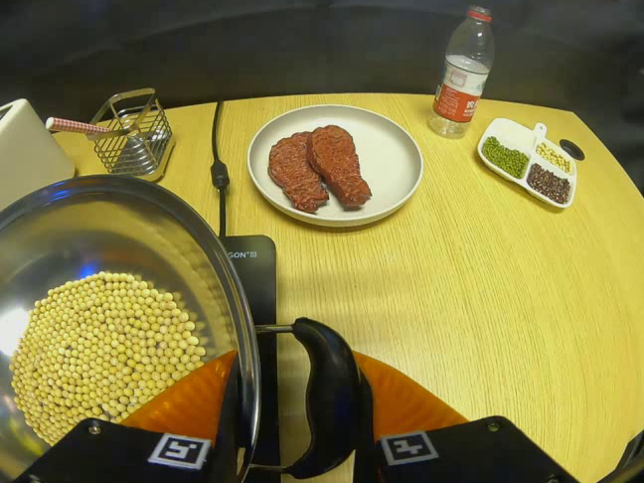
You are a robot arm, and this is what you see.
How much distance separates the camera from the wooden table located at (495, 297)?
29.5 centimeters
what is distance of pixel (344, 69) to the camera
46.3 centimeters
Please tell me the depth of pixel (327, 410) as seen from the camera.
10.2 centimeters
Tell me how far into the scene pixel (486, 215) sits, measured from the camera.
35.5 centimeters
